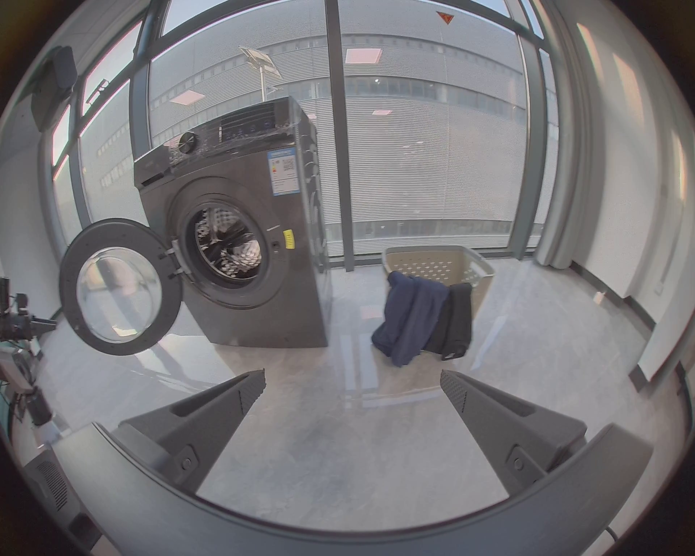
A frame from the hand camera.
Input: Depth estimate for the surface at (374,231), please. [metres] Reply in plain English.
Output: The distance between the lens and the surface at (374,231) is 1.325 m.
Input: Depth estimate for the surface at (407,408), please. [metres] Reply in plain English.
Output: The distance between the lens and the surface at (407,408) is 0.515 m.
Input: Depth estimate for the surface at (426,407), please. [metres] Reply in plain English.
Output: The distance between the lens and the surface at (426,407) is 0.507 m.
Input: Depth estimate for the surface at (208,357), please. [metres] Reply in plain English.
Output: The distance between the lens and the surface at (208,357) is 0.696 m.
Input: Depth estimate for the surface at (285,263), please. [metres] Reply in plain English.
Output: The distance between the lens and the surface at (285,263) is 0.537 m.
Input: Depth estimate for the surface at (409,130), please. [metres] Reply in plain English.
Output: The distance between the lens and the surface at (409,130) is 0.963 m.
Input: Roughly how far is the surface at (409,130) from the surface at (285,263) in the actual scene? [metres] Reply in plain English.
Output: Measured point to point, the surface at (409,130) and the surface at (285,263) are 1.135 m apart.
